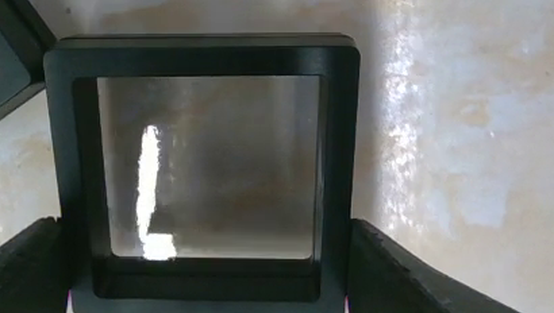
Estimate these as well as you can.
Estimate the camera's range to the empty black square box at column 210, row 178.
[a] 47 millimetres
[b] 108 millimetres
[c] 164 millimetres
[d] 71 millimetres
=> c
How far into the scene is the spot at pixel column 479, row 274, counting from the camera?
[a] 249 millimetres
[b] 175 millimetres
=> b
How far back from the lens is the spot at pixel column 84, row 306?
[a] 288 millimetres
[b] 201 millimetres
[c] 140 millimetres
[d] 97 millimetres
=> c
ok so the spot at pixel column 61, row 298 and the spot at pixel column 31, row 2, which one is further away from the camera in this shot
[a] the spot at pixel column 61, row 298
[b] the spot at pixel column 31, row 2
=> b
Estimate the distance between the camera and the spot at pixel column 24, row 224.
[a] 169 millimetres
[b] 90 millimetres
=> a
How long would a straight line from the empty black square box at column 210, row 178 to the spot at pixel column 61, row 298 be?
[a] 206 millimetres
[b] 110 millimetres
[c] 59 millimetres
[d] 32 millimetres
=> c
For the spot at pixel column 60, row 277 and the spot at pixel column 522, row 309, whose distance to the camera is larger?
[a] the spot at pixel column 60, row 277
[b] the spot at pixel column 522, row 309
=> b
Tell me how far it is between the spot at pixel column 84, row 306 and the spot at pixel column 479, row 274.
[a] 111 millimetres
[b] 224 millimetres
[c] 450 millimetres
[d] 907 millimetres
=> a
